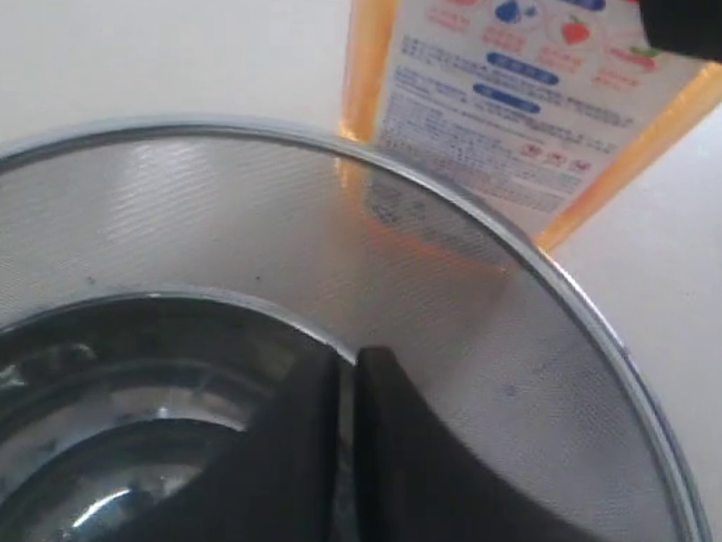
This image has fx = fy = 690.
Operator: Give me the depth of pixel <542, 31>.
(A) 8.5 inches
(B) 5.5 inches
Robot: B
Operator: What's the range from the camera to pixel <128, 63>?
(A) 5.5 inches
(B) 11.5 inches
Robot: B
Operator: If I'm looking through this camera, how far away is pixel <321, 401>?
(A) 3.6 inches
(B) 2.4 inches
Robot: A
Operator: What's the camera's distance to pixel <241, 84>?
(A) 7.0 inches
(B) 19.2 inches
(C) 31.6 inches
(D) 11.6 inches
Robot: D
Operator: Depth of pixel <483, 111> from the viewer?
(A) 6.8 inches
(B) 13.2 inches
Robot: A
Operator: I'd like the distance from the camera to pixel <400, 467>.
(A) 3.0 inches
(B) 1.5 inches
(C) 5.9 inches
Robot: A
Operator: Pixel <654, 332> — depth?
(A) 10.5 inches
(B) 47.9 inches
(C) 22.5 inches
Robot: A
